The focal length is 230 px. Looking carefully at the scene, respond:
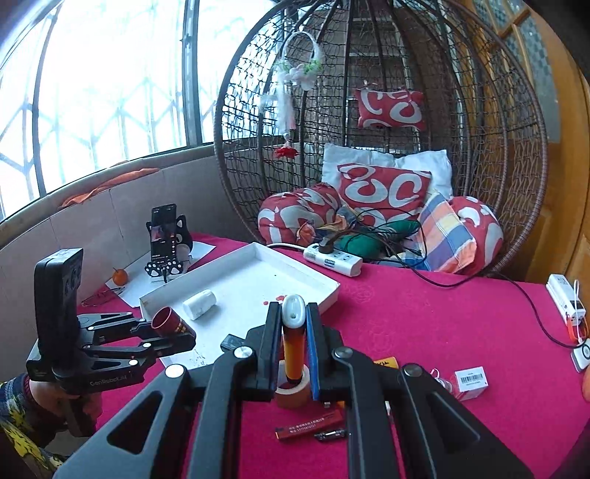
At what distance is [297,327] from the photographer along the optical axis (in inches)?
4.37

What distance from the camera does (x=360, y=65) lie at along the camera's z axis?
2.358 feet

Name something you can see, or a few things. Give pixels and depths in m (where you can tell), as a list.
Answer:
- power strip (332, 259): 0.475 m
- cup (168, 322): 0.180 m
- black charger (232, 341): 0.307 m
- red stick (309, 427): 0.197 m
- white box (470, 381)
- white cap (294, 312): 0.117 m

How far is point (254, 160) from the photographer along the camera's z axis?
770 mm

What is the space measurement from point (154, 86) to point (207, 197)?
58.0 centimetres

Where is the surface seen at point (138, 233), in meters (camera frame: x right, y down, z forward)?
(-0.462, -0.046, 0.569)

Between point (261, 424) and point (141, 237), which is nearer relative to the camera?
point (261, 424)

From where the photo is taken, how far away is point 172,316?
0.613 ft

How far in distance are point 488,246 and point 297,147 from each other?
80.4 centimetres

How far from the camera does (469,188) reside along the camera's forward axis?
2.113ft

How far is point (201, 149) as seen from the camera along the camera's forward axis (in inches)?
29.65

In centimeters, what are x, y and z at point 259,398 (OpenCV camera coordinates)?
(-1.2, 5.2, 6.6)

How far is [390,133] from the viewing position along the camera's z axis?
35.17 inches

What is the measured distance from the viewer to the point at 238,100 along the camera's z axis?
0.628 meters

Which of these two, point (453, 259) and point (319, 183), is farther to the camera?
point (319, 183)

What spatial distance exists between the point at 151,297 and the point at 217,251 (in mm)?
241

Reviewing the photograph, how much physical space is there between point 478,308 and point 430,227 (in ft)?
1.036

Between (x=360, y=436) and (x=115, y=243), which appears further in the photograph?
(x=115, y=243)
